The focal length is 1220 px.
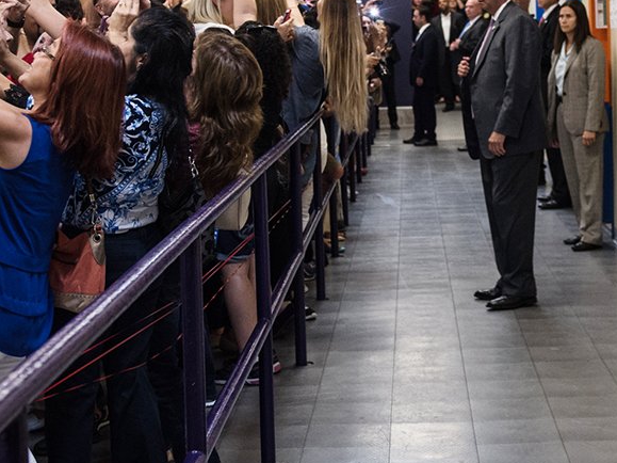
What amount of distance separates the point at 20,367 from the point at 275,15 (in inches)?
179

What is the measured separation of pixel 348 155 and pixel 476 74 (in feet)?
6.74

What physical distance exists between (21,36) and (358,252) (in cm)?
372

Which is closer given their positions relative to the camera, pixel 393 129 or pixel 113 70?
pixel 113 70

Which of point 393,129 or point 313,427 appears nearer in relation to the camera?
point 313,427

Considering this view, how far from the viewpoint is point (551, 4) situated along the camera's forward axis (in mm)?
8764

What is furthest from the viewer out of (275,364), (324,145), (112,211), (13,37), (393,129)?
(393,129)

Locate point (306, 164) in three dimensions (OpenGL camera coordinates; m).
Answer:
(-0.01, 0.31, -5.73)

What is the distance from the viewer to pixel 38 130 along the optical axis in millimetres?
2599

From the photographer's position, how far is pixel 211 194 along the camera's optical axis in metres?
3.87

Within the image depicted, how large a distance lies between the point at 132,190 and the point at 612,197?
517 cm

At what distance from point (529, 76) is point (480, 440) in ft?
7.35

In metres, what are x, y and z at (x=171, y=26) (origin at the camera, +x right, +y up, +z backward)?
(-0.38, 0.56, -3.30)

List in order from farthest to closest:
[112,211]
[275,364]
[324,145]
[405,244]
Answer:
[405,244] > [324,145] > [275,364] > [112,211]

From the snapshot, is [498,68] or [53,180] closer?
[53,180]

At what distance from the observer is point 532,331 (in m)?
5.53

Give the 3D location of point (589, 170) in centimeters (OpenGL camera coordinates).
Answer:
(172, 38, -754)

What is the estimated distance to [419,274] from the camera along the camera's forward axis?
6850 mm

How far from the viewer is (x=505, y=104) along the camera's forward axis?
5.77 m

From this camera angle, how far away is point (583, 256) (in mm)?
7242

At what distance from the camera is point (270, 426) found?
385 cm

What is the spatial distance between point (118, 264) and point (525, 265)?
3192 millimetres

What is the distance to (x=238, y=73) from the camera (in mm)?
3823
